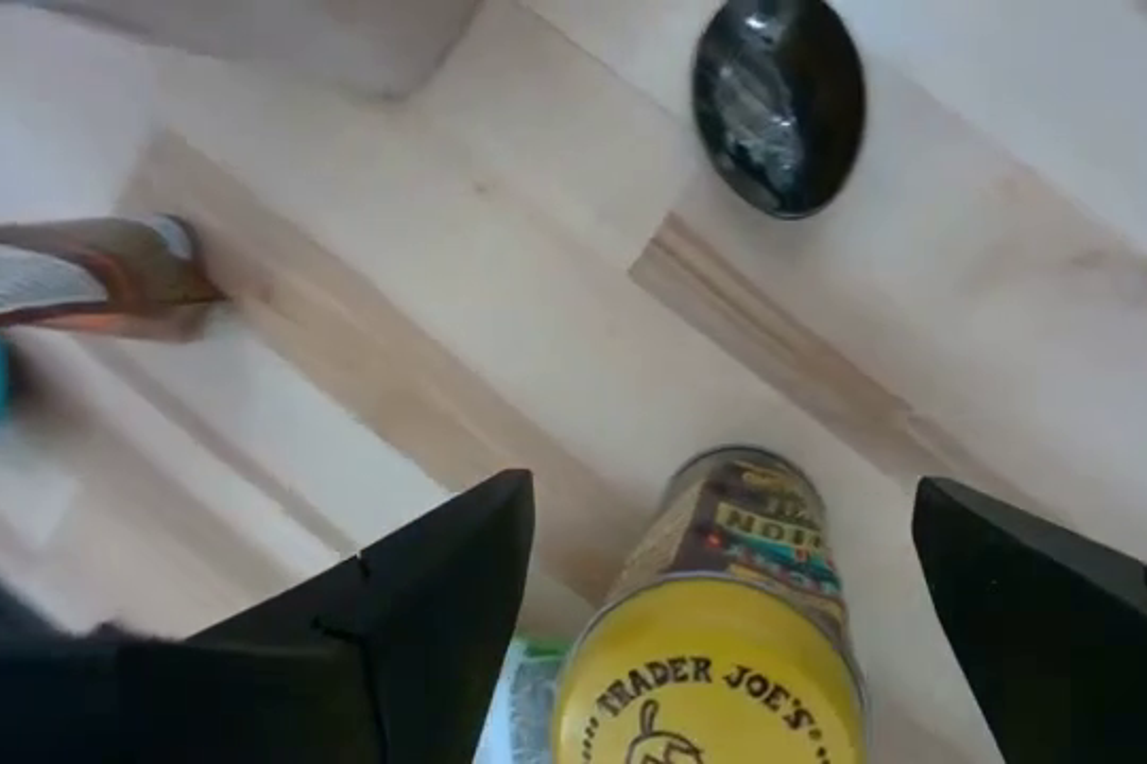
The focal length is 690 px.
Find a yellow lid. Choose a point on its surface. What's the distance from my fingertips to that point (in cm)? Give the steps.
Where the fingertips would meet: pixel (730, 503), depth ≈ 10.9 cm
Yellow lid: pixel (708, 680), depth ≈ 10.1 cm
Forward = object depth − fingertip depth = 10.1 − 10.9 = -0.8 cm
Right of the fingertips ≈ -0.4 cm
Down from the fingertips ≈ 2.5 cm
Total distance = √(forward² + right² + down²) = √((-0.8)² + (-0.4)² + 2.5²) = 2.7 cm
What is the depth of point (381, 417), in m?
0.222
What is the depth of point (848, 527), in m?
0.203
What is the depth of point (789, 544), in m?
0.139
